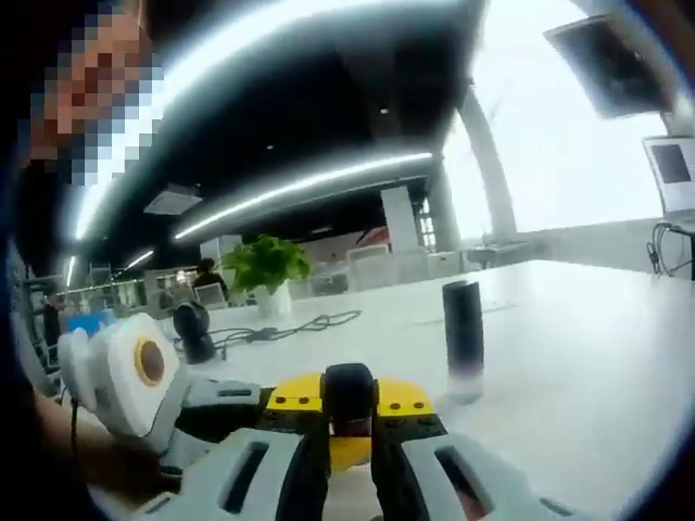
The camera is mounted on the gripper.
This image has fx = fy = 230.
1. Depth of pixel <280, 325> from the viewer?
0.697 meters.
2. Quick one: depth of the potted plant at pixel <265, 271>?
0.802 meters.
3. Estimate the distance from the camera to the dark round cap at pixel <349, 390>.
0.095 meters.
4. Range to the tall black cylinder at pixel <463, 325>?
0.191 meters.
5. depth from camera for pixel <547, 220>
1.285 meters.
